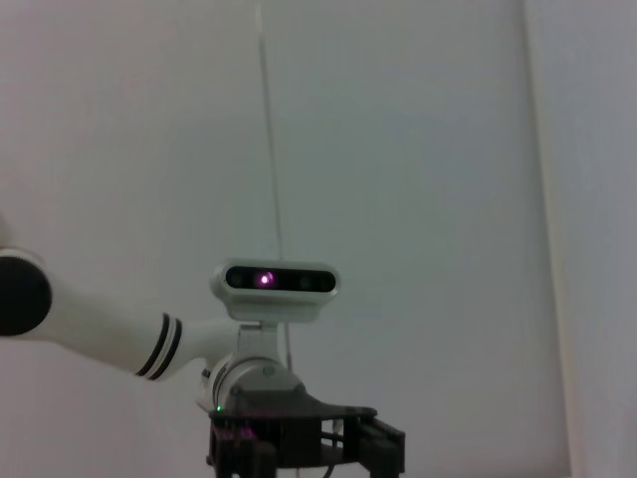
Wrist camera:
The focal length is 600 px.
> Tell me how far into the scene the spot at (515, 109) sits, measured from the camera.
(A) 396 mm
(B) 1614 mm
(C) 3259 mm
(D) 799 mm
(D)
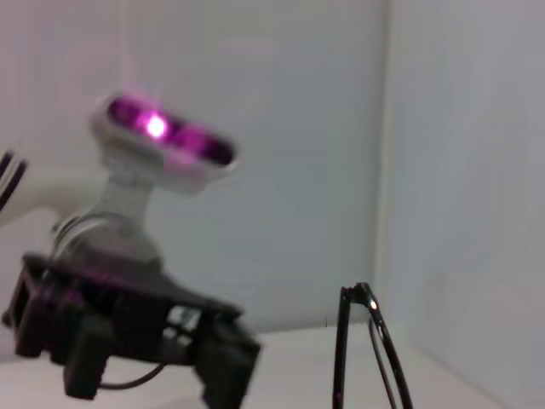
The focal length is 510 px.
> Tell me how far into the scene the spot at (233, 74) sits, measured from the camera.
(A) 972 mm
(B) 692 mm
(B)
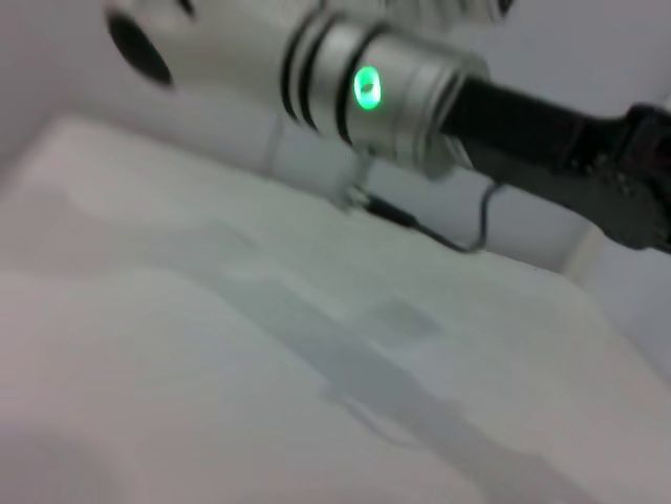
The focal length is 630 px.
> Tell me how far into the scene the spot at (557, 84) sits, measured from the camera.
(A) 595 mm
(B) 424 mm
(A)
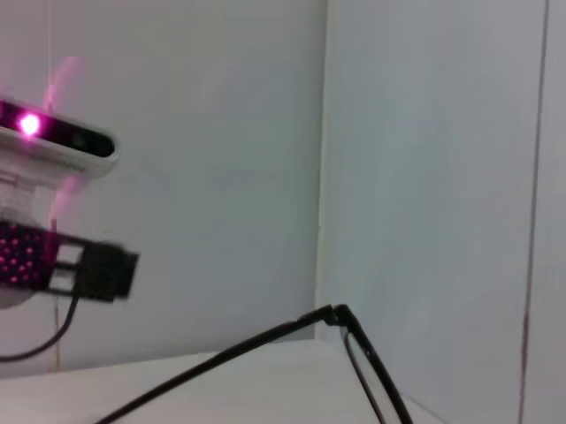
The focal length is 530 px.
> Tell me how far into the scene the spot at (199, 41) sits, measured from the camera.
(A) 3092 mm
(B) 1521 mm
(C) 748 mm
(C)
